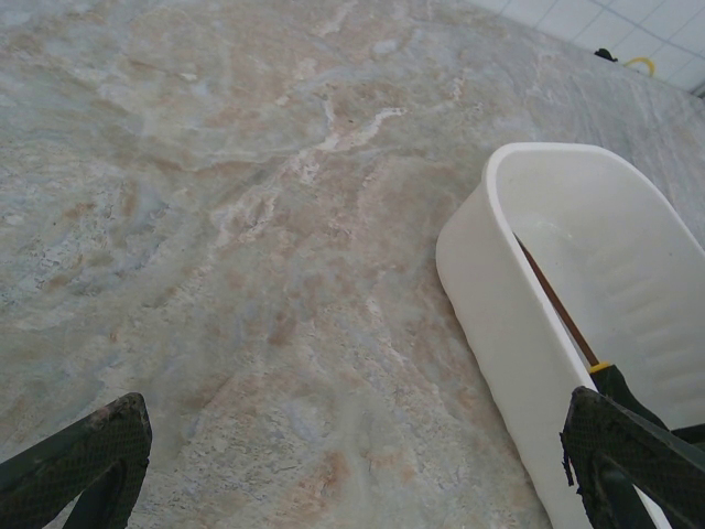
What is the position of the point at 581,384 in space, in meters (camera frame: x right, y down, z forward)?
(0.088, 0.045, 0.165)

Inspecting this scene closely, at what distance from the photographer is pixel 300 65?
0.29 metres

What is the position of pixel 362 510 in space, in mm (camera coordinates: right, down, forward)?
(5, 98, 173)

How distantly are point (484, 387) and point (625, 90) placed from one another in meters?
0.50

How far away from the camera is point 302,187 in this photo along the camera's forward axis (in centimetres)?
23.9

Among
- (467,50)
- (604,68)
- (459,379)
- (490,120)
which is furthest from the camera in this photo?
(604,68)

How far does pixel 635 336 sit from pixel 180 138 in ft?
1.01

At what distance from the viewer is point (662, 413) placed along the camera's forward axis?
0.27 metres

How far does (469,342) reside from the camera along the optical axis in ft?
0.74

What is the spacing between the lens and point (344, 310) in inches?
8.39

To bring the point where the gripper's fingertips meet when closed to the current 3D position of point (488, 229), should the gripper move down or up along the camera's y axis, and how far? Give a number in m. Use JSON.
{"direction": "up", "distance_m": 0.050}

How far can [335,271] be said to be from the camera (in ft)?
0.73

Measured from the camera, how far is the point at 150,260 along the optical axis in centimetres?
18.5

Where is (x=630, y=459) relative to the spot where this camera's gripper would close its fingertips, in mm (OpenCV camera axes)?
(47, 0, -22)

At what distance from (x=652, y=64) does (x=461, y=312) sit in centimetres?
67.2

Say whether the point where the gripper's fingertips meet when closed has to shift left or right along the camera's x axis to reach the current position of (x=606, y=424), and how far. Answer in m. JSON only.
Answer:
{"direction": "right", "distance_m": 0.046}

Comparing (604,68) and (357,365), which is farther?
(604,68)

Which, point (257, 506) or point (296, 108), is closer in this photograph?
point (257, 506)

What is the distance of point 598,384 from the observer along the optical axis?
241mm

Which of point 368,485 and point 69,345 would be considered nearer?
point 69,345

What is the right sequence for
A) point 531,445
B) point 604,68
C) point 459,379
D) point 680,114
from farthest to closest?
1. point 680,114
2. point 604,68
3. point 459,379
4. point 531,445

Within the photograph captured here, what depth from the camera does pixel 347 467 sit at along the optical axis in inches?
7.02

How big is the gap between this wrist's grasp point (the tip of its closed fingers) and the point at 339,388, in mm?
100

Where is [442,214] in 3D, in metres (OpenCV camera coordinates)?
(0.058, -0.033, 0.277)

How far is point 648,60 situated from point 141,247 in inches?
30.19

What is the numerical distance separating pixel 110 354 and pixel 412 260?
0.16 meters

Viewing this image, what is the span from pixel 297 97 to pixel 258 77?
2.7 centimetres
